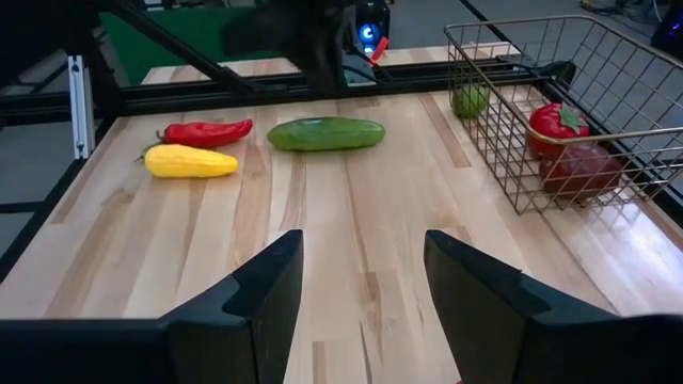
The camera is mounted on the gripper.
Is a leftward sweep from the image centre the one that risks meeting the tomato seen at column 558, row 122?
a: no b: yes
=> a: no
Taking horizontal pixel position as a number rising toward the right, does the tomato seen at column 558, row 122 score higher than the cucumber seen at column 323, row 133?
a: yes b: no
=> a: yes
